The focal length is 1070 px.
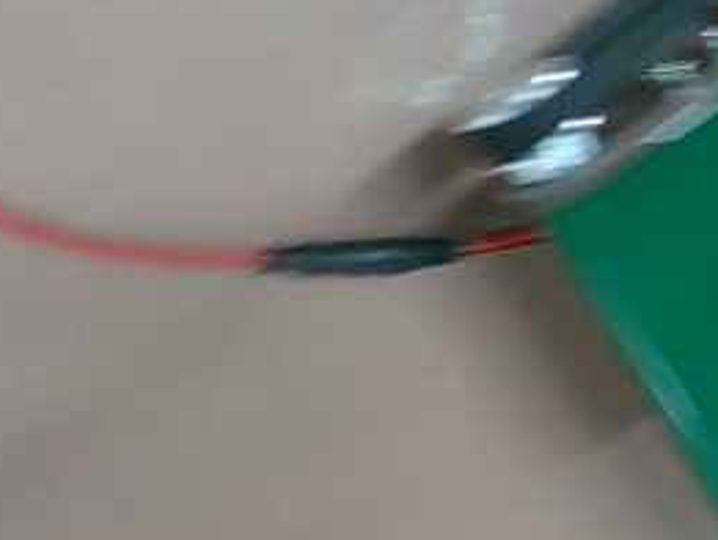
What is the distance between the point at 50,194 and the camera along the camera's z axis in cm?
30.5

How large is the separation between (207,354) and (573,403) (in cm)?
11.8

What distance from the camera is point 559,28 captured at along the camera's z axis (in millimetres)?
320

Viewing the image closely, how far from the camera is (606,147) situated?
0.263 meters

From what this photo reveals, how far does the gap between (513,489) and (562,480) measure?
0.016 m

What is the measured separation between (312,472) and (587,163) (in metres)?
0.135

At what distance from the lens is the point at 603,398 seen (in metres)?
0.349

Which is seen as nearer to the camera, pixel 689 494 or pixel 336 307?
pixel 336 307

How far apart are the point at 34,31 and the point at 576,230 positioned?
0.156m

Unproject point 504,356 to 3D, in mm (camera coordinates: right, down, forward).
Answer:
(45, 28, 340)

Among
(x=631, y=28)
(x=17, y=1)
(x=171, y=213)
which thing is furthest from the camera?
(x=171, y=213)

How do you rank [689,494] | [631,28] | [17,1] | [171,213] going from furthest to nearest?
[689,494] → [171,213] → [17,1] → [631,28]

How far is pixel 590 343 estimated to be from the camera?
34.3 cm

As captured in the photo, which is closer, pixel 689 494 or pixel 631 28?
pixel 631 28

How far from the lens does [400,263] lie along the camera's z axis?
1.063ft

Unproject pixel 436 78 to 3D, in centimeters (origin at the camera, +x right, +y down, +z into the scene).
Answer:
(2.1, -5.4, 31.7)

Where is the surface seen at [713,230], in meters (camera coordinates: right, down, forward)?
(0.084, -0.009, 0.268)

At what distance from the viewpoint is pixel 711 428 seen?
28.2cm

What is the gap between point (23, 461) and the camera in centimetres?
32.0

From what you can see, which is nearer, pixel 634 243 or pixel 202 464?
pixel 634 243

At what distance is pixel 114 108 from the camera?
0.994 ft

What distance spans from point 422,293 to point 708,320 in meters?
0.088

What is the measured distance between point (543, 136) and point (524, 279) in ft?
0.275
